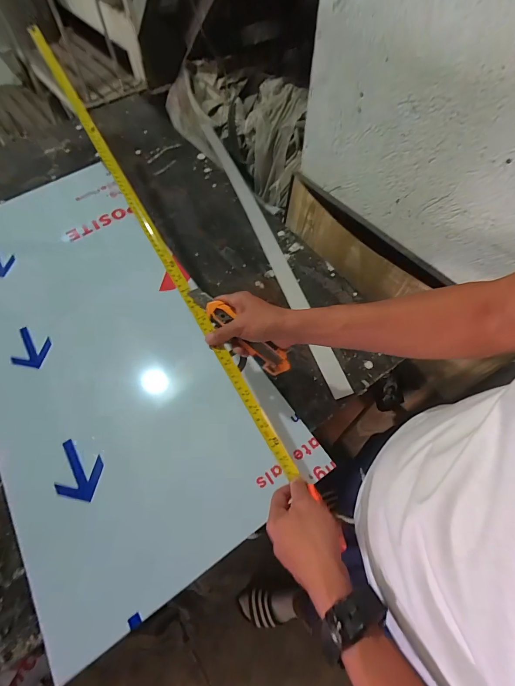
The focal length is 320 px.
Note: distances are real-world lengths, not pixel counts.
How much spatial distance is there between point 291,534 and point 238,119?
1.159 m

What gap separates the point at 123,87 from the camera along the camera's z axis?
1248 mm

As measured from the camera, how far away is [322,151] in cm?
66.7

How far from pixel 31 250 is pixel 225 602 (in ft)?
4.232

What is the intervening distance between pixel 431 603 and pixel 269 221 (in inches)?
28.05

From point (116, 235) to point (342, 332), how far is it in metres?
0.980

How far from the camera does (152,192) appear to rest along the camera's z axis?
2.761 feet

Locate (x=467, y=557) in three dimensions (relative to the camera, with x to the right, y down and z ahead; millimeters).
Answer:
(141, 144, 215)

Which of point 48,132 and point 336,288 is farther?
point 48,132

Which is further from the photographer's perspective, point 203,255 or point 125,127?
point 125,127

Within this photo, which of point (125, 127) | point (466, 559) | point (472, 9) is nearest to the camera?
point (466, 559)

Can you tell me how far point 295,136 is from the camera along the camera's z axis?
93.2cm

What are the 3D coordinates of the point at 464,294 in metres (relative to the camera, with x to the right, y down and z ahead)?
(0.226, -0.053, 0.350)

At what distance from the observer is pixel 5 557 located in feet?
1.537

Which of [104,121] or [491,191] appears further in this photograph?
[104,121]

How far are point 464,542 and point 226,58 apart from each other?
151.8 centimetres

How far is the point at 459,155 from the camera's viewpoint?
480 mm

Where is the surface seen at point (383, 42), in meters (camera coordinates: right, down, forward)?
(0.183, -0.436, 0.465)

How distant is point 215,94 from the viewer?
1133 mm

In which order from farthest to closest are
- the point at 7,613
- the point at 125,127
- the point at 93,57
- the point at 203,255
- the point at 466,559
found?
the point at 93,57, the point at 125,127, the point at 203,255, the point at 7,613, the point at 466,559

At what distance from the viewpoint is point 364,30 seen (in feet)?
1.579

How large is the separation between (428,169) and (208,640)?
4.714ft

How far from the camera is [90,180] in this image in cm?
90.3
